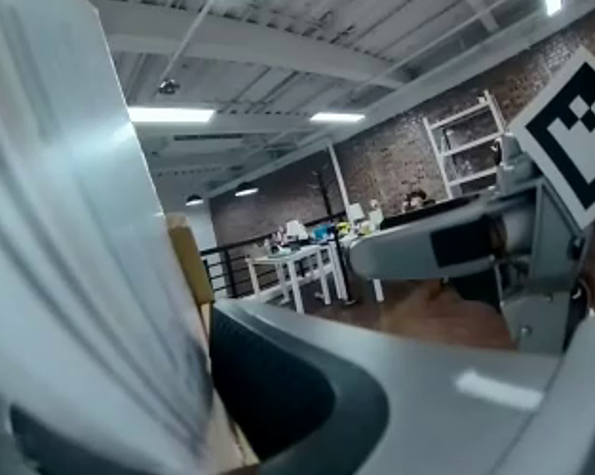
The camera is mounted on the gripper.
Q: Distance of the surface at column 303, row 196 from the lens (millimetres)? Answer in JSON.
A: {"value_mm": 5239}
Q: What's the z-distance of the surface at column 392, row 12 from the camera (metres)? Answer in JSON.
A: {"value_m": 2.629}
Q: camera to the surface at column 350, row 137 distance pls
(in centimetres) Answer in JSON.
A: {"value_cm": 541.2}
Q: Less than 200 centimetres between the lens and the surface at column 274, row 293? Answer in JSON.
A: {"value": false}
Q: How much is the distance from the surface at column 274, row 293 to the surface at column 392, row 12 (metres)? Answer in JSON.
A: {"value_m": 4.011}
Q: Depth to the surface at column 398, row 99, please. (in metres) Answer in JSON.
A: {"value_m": 4.628}
